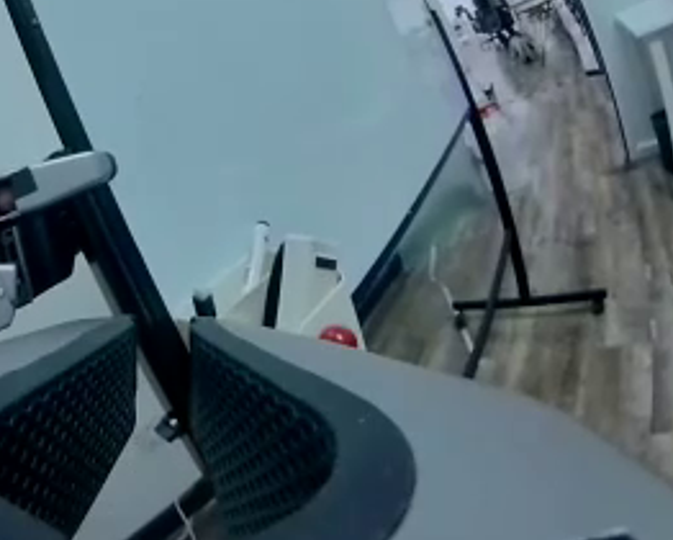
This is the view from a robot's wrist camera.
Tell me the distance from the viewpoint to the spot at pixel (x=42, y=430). ~0.067 metres
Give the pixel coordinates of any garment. not in this picture
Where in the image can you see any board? (x=229, y=55)
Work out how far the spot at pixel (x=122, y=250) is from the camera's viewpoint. ~0.292 metres
